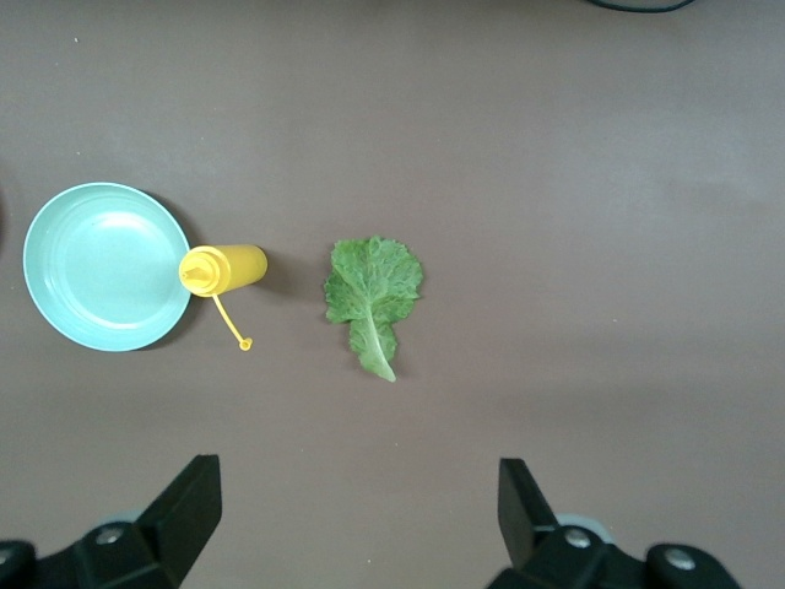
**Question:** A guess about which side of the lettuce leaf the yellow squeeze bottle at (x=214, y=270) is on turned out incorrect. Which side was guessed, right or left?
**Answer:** Right.

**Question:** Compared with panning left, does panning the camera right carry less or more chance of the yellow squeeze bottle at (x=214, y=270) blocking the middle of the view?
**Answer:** Less.

